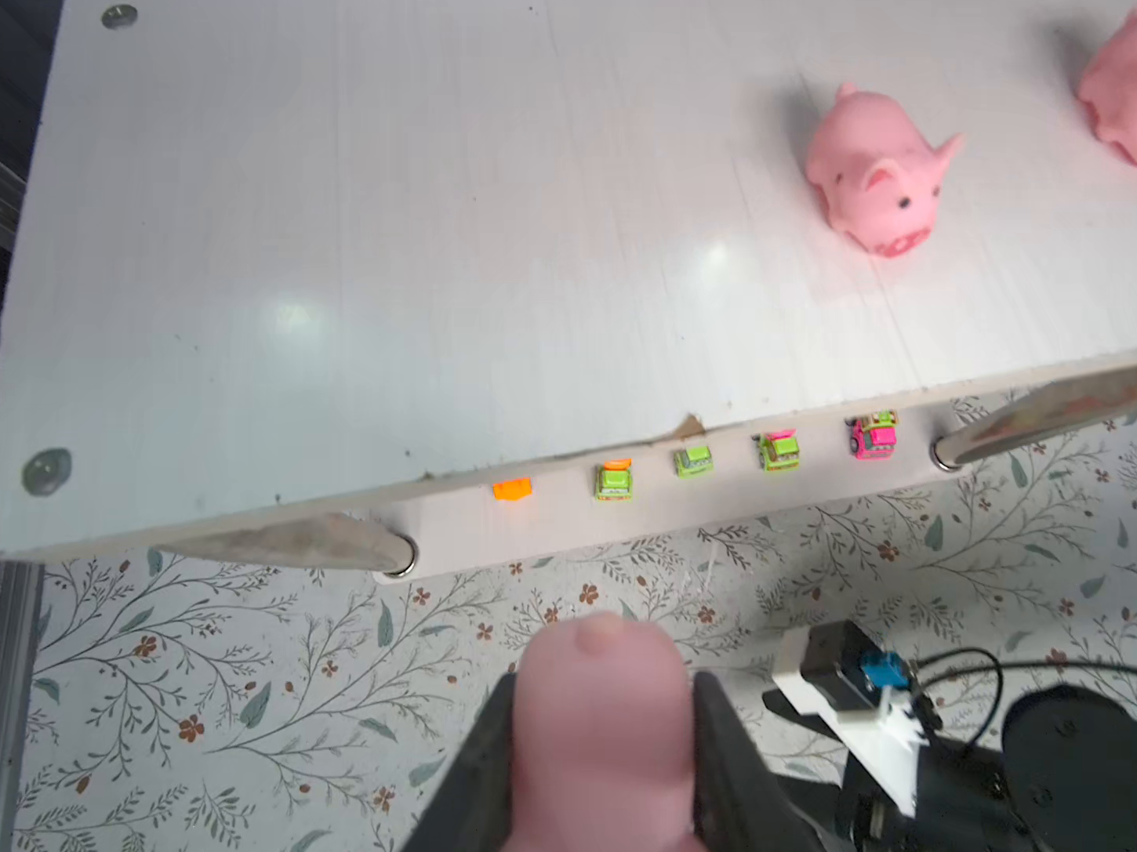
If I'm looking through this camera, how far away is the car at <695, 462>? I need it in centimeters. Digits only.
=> 41.7
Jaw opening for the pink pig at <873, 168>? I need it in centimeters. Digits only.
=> 4.1
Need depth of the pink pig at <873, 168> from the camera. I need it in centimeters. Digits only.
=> 14.8
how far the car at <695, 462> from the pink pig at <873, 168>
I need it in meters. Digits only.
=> 0.289
